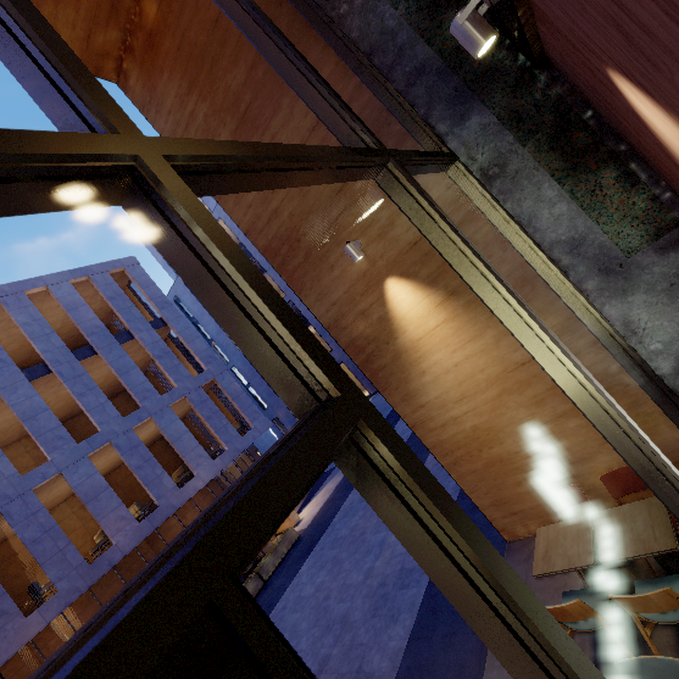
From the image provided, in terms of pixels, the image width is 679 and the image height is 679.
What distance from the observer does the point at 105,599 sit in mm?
18842

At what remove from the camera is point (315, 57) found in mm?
4672

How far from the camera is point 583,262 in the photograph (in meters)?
4.17

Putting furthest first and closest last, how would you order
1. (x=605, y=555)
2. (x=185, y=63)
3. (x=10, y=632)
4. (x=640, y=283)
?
(x=10, y=632) > (x=185, y=63) > (x=640, y=283) > (x=605, y=555)

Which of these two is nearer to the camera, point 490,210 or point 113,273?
point 490,210

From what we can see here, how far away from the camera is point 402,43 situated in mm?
4185

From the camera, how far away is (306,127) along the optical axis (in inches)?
199

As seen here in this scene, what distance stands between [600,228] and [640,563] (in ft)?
11.7

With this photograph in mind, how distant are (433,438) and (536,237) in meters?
3.16

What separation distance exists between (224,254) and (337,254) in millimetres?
4539

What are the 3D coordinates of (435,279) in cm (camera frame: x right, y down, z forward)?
(122, -77, 500)

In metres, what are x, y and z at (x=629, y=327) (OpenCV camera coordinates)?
(3.06, -0.13, 4.20)

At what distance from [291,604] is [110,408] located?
38.2 ft

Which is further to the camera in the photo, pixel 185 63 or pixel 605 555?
pixel 185 63

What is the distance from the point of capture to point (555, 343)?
8.74 feet

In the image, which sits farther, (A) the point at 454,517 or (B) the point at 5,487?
(B) the point at 5,487

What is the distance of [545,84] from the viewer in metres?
3.76

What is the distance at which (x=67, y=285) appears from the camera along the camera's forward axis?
18767 mm

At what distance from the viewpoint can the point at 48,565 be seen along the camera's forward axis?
1311cm

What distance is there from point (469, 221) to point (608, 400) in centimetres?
262

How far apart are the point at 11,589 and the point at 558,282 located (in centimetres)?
2415

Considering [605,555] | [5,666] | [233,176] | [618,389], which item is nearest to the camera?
[233,176]

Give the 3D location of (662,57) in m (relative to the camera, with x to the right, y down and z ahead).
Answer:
(1.10, -0.97, 1.34)
